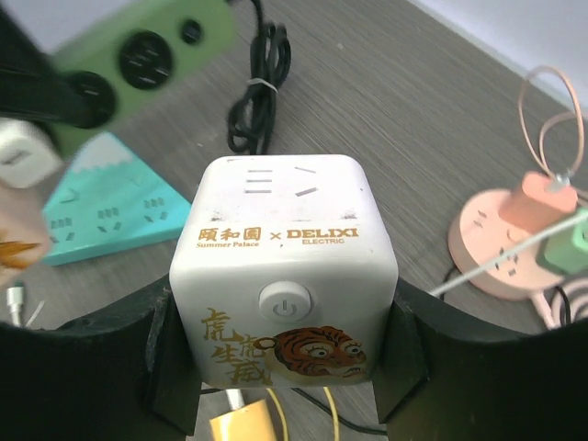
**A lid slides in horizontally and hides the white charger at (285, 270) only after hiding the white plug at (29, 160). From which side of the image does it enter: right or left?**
left

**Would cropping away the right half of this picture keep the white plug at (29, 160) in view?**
yes

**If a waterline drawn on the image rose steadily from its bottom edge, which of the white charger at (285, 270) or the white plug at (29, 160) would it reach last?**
the white plug

